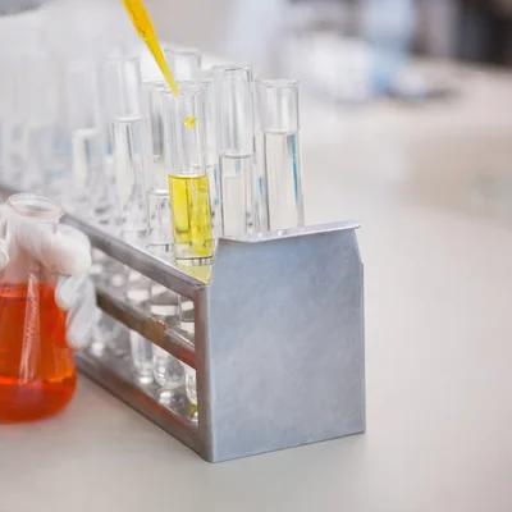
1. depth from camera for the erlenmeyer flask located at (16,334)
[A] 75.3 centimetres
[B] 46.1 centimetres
[A] 75.3 centimetres
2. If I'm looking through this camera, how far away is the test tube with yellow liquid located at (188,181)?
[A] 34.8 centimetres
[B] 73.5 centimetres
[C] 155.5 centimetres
[B] 73.5 centimetres
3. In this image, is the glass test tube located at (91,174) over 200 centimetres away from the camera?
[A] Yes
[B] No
[B] No
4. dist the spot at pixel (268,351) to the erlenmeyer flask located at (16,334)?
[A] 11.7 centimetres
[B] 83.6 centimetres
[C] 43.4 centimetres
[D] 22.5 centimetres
[A] 11.7 centimetres
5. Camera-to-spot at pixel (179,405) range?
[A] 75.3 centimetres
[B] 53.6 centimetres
[A] 75.3 centimetres
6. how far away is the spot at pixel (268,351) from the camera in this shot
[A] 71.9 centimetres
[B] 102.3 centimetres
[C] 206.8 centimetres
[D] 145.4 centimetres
[A] 71.9 centimetres
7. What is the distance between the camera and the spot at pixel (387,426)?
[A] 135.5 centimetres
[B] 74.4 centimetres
[B] 74.4 centimetres
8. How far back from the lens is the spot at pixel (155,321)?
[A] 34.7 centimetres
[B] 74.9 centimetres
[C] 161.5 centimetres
[B] 74.9 centimetres
